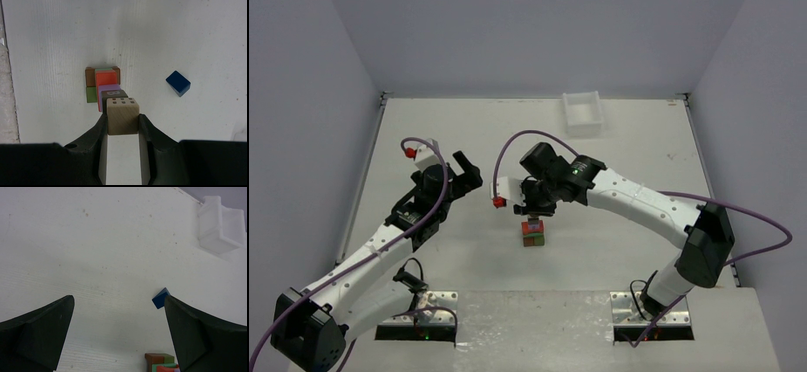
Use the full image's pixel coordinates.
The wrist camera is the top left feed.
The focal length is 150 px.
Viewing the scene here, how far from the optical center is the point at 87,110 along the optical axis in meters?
0.304

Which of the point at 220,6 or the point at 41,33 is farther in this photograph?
the point at 220,6

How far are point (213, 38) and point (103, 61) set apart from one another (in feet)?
0.760

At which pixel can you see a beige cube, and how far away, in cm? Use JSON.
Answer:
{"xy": [122, 120], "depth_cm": 14.4}

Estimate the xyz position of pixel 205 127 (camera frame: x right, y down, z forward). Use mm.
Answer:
(199, 83, 380)

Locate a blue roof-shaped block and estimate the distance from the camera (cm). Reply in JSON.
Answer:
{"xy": [178, 83], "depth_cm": 30.6}

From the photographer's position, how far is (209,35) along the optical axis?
12.12 inches

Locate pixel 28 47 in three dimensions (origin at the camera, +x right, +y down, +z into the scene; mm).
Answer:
(-163, -79, 249)

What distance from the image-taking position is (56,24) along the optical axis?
0.249 meters

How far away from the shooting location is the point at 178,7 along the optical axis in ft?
0.915

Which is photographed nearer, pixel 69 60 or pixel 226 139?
pixel 69 60

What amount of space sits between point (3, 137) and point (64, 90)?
144mm

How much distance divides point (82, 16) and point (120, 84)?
137mm

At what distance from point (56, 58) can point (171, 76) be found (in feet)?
0.732

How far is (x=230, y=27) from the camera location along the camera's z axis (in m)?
0.311

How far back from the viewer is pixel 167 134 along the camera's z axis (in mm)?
364

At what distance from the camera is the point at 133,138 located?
1.141 feet

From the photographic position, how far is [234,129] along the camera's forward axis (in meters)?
0.401

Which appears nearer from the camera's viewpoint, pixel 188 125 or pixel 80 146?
pixel 80 146
